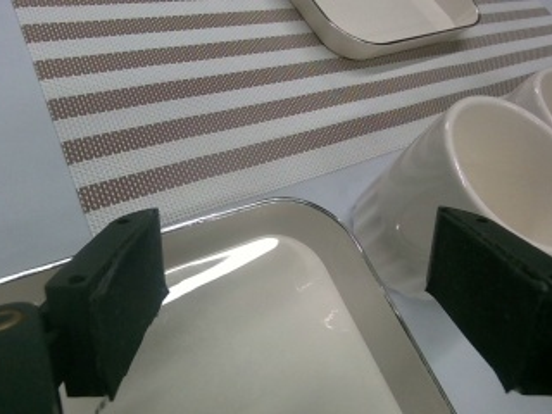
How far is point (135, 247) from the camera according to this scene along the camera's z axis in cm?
7.5

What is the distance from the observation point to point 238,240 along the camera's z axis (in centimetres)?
15.0

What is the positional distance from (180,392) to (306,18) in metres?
0.219

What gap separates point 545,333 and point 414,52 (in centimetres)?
24.4

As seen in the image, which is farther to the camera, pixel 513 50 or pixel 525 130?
pixel 513 50

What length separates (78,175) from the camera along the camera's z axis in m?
0.146

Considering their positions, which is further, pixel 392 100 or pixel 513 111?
pixel 392 100

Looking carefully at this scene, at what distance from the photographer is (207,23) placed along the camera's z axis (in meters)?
0.210

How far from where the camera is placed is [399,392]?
14.2 centimetres

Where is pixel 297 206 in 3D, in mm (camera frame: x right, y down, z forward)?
(8, 0, 147)

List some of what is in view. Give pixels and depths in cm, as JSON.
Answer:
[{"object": "steel tray", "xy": [275, 337], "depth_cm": 14.3}]

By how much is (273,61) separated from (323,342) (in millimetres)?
153

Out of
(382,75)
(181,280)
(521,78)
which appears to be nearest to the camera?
(181,280)

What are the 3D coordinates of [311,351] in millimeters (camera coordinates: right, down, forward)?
(13, 56, 145)

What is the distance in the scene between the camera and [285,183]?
0.179m

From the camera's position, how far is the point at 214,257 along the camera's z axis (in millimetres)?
148

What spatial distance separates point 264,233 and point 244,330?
39mm

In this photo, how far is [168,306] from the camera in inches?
5.31
